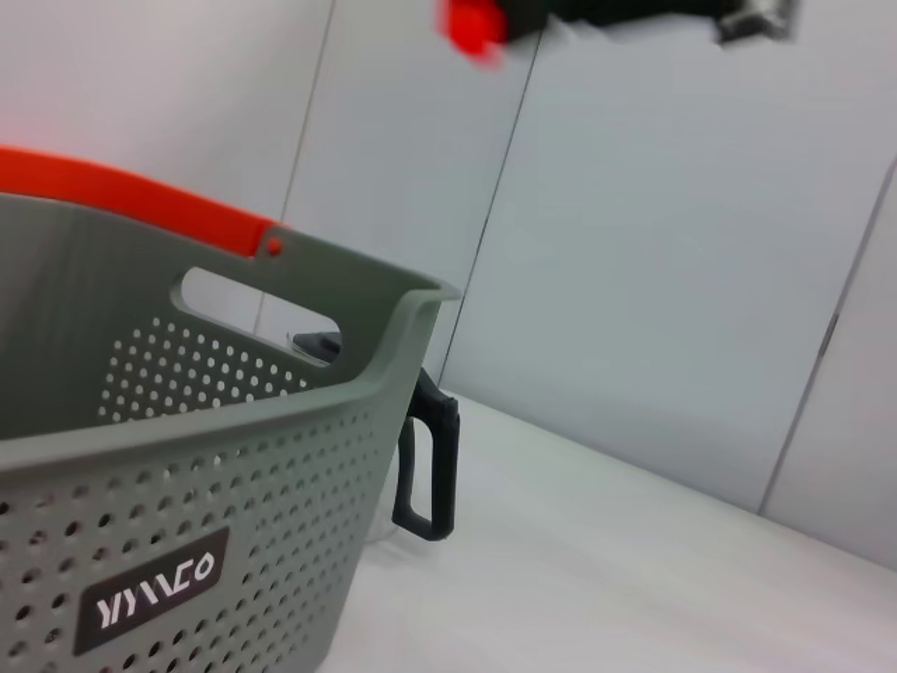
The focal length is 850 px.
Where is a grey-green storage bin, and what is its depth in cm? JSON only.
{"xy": [194, 470], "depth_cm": 24.9}
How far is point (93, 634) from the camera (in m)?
0.235
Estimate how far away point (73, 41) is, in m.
0.462
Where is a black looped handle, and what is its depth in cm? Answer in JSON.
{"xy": [430, 407], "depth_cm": 51.9}
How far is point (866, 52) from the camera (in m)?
0.798
